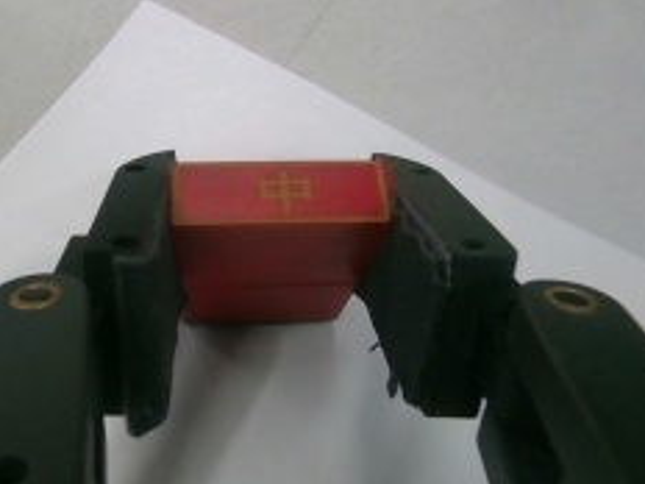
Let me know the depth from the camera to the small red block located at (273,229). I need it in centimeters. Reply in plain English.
The estimated depth of the small red block located at (273,229) from the camera is 8.1 centimetres.
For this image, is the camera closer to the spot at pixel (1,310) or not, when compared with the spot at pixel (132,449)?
yes
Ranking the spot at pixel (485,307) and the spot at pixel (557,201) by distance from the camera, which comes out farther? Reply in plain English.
Of the spot at pixel (485,307) and the spot at pixel (557,201), the one farther from the camera is the spot at pixel (557,201).
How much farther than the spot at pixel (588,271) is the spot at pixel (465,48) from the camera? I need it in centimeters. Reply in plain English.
The depth gap between the spot at pixel (588,271) and the farther spot at pixel (465,48) is 2.3 centimetres.
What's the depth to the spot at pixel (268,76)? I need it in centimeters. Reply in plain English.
Along the camera's viewing axis, the spot at pixel (268,76) is 15.2 centimetres out.
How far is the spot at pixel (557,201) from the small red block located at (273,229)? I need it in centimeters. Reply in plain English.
Taking depth into account, the spot at pixel (557,201) and the small red block located at (273,229) are 9.7 centimetres apart.
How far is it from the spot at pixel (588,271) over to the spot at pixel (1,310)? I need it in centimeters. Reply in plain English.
The spot at pixel (588,271) and the spot at pixel (1,310) sit about 12.7 centimetres from each other.
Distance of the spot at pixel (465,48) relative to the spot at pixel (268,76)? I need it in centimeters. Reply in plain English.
Going straight from the spot at pixel (268,76) to the spot at pixel (465,48) covers 5.5 centimetres.
